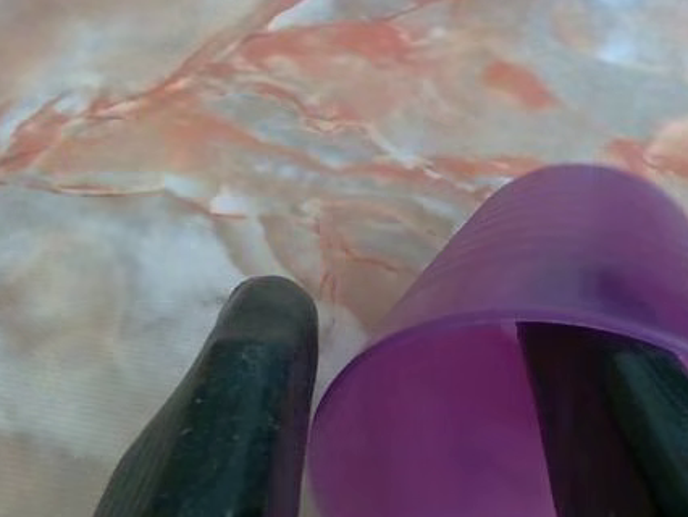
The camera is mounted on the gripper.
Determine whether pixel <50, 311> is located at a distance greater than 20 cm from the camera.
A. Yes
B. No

B.

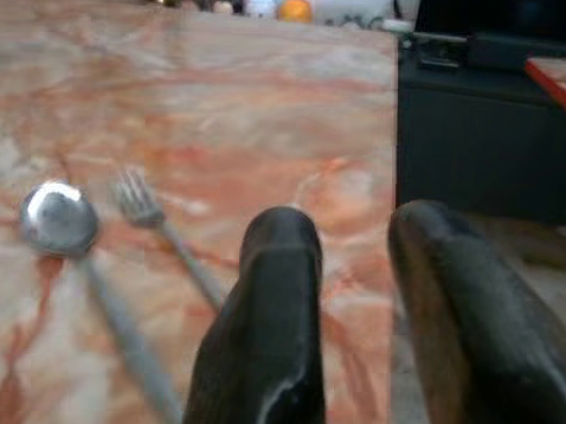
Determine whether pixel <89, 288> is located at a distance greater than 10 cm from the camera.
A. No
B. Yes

B.

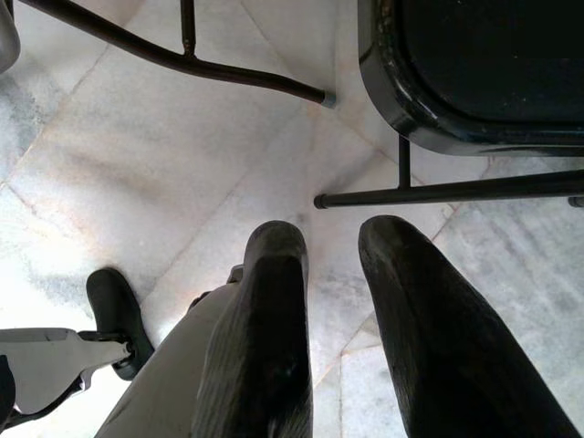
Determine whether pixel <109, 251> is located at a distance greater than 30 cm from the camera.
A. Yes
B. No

A.

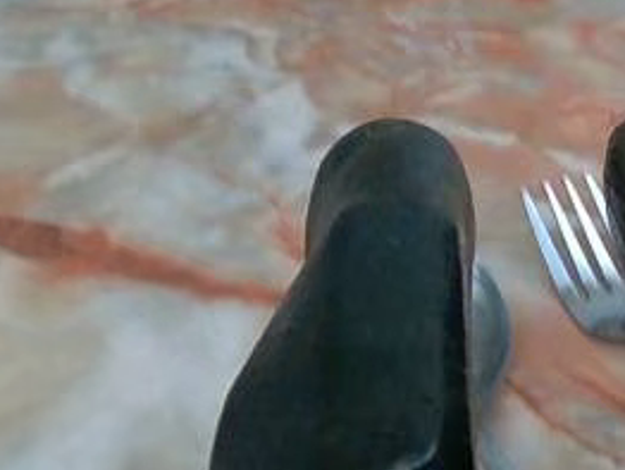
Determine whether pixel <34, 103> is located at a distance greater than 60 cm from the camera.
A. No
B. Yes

A.

